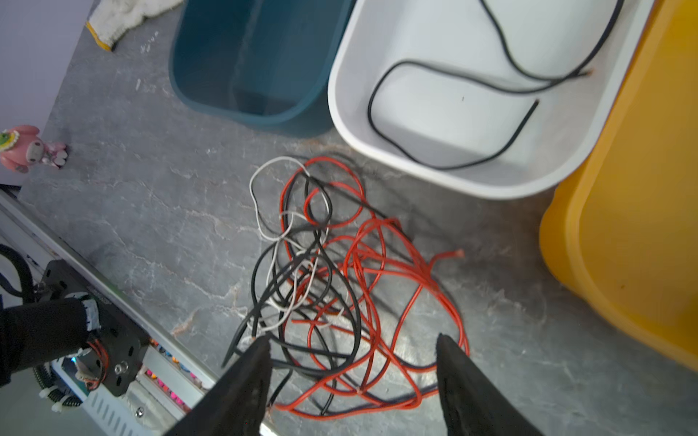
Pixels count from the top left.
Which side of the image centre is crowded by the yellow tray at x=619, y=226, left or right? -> right
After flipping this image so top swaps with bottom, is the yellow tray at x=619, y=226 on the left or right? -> right
